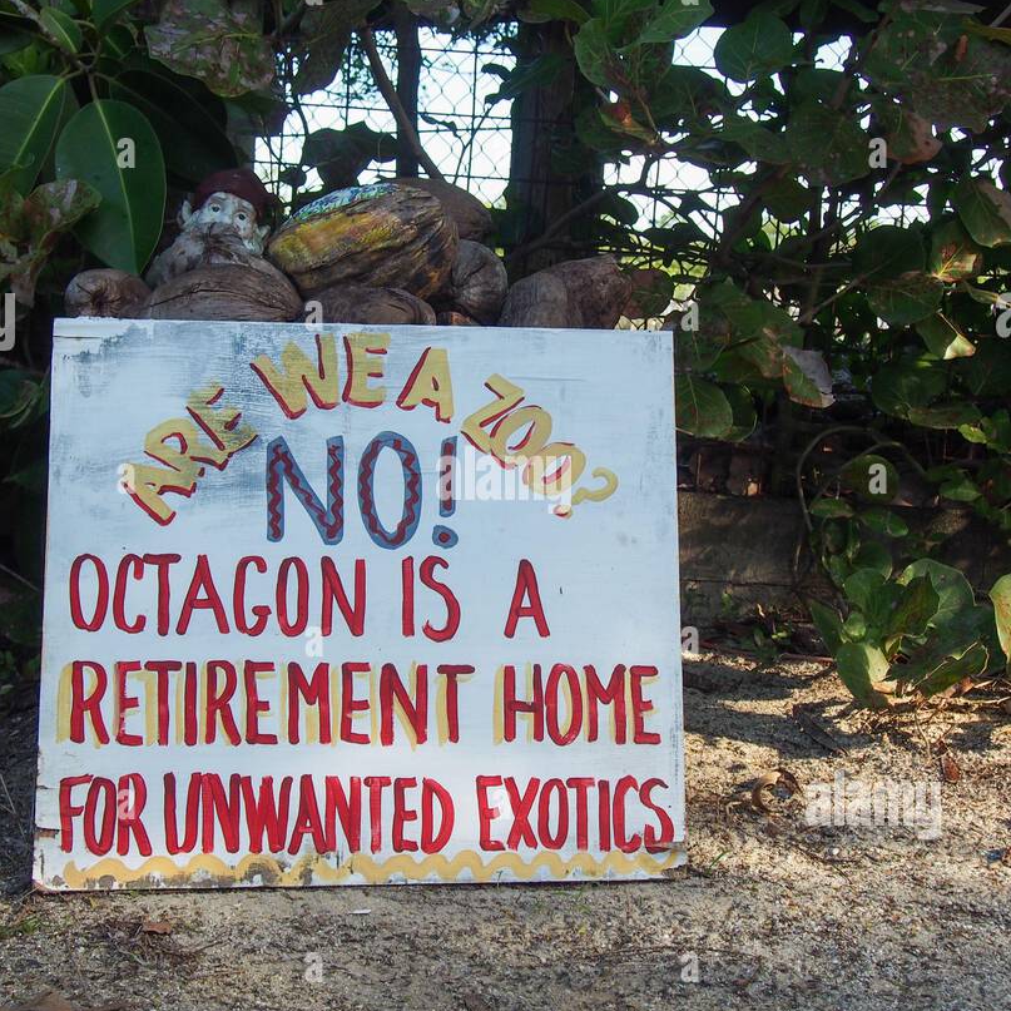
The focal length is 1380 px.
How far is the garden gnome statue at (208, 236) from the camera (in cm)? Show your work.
Edge pixels: (154, 258), (262, 258)
Real size ≈ 21.0 cm
Size in the image = 262 - 154 = 108 px
Distance = focal length · real size / size in the image = 1380 · 21.0 / 108 = 268.3 cm
